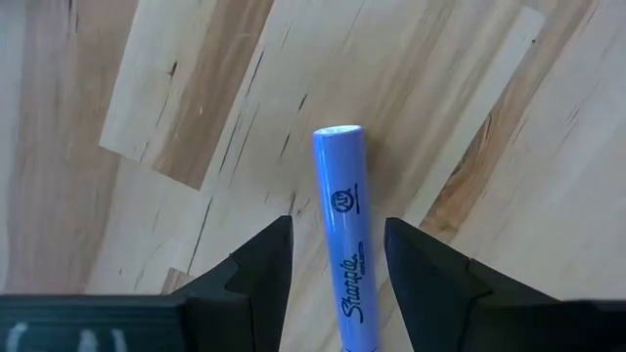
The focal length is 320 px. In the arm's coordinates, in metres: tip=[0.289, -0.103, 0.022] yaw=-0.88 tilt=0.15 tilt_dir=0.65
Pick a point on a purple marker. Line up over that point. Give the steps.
Purple marker: pixel (342, 225)
Where the gripper would land: (343, 230)
Offset right in the picture ≈ 0.000 m
Offset up in the picture ≈ 0.001 m
Picture right, in the arm's axes = (cos(yaw), sin(yaw)) = (cos(-0.88), sin(-0.88)) = (0.637, -0.771)
Picture up, in the arm's axes = (-sin(yaw), cos(yaw)) = (0.771, 0.637)
Move = offset right · picture right + offset up · picture up = 0.000 · (0.637, -0.771) + 0.001 · (0.771, 0.637) = (0.001, 0.001) m
Goal = tip + move = (0.289, -0.103) + (0.001, 0.001) = (0.290, -0.102) m
Length of the move = √(0.001² + 0.001²) = 0.001 m
Already lined up (within 0.02 m)? 0.001 < 0.02, so yes
